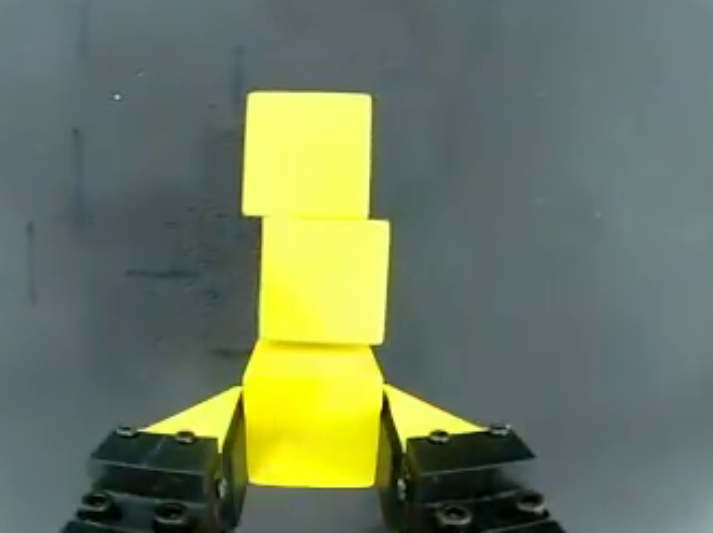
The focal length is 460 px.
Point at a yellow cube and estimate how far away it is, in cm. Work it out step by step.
Position in the image: (305, 169)
Opposite edges: (245, 154), (371, 156)
Apparent size = sqrt((371 - 245)**2 + (156 - 154)**2) = 126 px
Physical size ~ 3.0 cm
Distance from the camera = focal length * physical size / apparent size = 460 * 3.0 / 126 = 11.0 cm
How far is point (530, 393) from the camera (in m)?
0.194
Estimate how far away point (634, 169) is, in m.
0.188
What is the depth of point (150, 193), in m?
0.201
